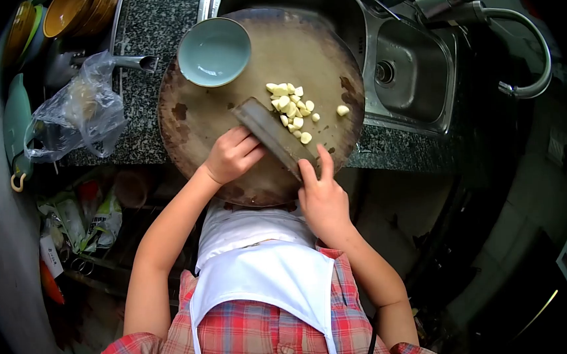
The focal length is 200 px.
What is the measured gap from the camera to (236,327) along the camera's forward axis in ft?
0.500

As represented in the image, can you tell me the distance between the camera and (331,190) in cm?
30.5

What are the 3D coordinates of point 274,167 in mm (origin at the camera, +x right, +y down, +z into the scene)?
(-18, -19, 409)

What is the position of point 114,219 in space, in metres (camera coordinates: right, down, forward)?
(-0.875, 0.214, 0.771)

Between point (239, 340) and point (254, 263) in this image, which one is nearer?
point (239, 340)

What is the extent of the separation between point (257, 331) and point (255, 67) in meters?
0.383

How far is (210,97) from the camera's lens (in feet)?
1.077

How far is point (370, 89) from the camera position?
0.409 metres

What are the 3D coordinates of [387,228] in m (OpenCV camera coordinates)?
(0.627, 0.306, 1.087)

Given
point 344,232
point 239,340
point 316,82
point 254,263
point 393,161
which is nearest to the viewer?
point 239,340

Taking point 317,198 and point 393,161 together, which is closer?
point 317,198

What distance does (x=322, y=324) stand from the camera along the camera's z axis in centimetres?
16.5

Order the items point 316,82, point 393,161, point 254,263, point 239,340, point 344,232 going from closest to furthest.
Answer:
point 239,340
point 254,263
point 344,232
point 316,82
point 393,161

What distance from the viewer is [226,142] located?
30.7cm

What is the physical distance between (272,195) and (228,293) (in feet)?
0.927

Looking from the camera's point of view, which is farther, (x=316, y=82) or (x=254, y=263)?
(x=316, y=82)

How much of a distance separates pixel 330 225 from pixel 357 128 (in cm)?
21.1

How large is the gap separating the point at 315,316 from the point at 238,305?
0.080 metres

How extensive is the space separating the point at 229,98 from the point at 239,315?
32.9 cm

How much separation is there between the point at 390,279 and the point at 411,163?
346 mm

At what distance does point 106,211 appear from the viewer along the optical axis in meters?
0.774

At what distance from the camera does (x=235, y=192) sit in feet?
1.349

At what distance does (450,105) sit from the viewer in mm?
444
